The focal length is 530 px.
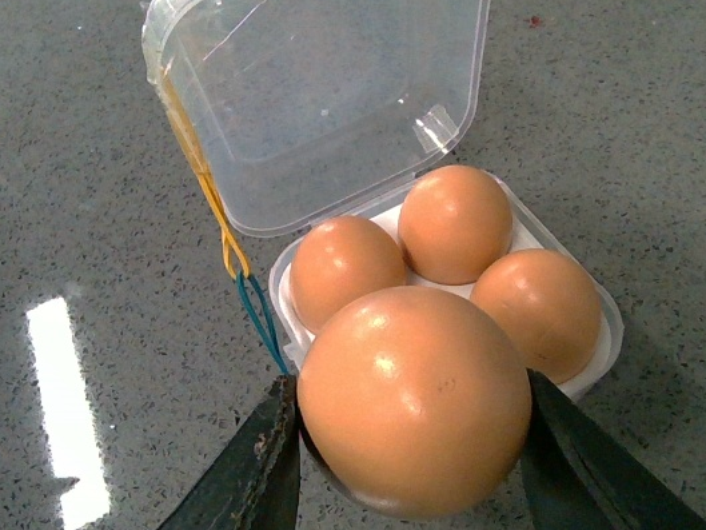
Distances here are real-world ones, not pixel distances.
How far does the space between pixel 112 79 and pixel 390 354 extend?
1.116 feet

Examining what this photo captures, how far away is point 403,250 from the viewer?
0.19 meters

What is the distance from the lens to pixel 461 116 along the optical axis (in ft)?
0.66

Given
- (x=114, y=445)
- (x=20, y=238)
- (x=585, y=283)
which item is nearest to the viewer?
(x=585, y=283)

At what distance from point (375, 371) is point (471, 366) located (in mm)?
15

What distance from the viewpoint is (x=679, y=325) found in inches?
7.98

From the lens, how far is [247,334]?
228 millimetres

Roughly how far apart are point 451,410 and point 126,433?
17.4cm

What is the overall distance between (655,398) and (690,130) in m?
0.14

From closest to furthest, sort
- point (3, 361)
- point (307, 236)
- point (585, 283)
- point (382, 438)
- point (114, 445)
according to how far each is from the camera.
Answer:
point (382, 438) < point (585, 283) < point (307, 236) < point (114, 445) < point (3, 361)

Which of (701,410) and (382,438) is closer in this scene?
(382,438)

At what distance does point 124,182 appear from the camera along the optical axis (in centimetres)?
29.2

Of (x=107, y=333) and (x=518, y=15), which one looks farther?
(x=518, y=15)

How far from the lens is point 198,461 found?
200 mm

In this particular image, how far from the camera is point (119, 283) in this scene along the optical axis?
0.25m

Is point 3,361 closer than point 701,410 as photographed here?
No

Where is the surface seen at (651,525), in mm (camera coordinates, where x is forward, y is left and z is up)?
(63, -36, -31)

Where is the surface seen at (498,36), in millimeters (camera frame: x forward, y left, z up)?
(324, -89, 139)

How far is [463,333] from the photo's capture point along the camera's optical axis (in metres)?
0.09

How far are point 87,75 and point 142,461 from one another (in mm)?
272

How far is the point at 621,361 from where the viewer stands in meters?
0.20

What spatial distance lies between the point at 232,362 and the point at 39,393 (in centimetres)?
8.6

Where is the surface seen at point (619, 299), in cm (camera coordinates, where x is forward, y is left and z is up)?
(21.3, -10.8, -1.4)
